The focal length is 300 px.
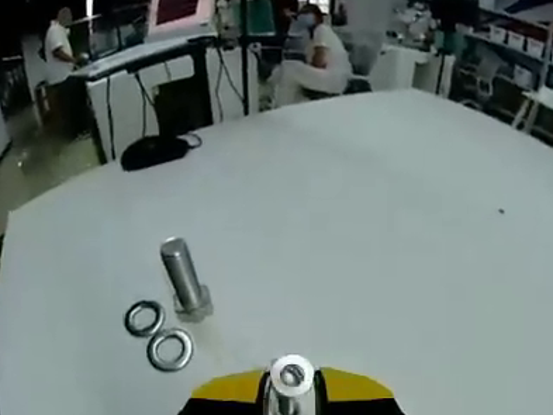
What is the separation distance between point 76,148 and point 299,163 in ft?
10.55

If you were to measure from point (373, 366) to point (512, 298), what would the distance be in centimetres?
17.0

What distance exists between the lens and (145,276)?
0.25 metres

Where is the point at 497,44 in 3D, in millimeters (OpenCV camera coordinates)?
(3840, -3039, 3573)

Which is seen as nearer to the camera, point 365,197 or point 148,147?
point 365,197

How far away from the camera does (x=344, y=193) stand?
1.175 ft

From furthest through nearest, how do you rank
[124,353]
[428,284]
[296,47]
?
[296,47] → [428,284] → [124,353]

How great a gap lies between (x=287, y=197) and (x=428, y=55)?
163.97 inches

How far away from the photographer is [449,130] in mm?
585

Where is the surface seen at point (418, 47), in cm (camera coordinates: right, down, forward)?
(228.6, -269.6, 397.1)

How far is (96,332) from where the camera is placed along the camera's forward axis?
19.9 centimetres

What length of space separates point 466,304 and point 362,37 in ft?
8.43

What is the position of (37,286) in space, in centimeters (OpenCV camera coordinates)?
(-26.1, 7.7, 23.7)

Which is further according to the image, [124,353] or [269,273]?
[269,273]

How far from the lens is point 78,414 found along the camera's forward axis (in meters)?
0.14

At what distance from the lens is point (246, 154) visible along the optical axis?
453 millimetres

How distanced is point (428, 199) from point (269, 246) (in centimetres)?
22.0

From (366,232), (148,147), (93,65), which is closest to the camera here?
(366,232)

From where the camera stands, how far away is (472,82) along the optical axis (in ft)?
13.33

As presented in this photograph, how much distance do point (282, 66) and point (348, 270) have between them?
7.223 ft

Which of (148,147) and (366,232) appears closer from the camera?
(366,232)

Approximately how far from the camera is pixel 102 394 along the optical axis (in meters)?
0.15

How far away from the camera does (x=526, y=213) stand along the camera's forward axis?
0.33 m
